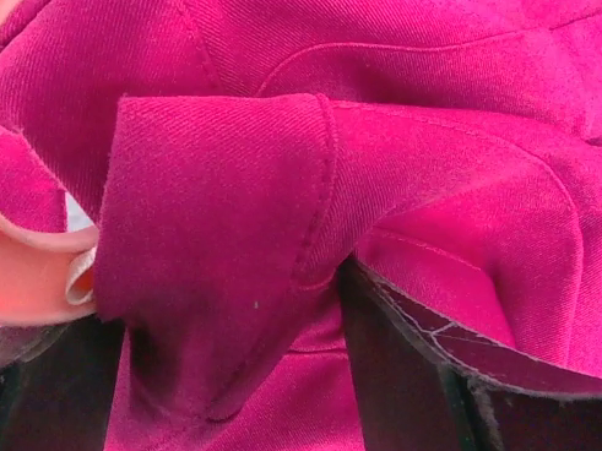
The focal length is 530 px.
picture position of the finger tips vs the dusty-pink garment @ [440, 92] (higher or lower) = Lower.
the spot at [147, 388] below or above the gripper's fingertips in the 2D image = Below.
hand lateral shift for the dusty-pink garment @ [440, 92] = Right by 7.2 centimeters.
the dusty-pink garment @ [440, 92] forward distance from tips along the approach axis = 6.6 centimeters.
